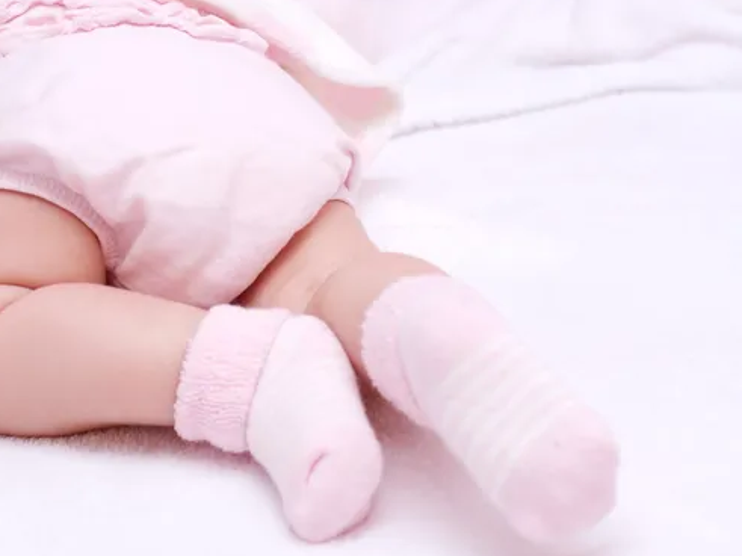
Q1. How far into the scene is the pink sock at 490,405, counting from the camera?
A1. Around 0.514 m.

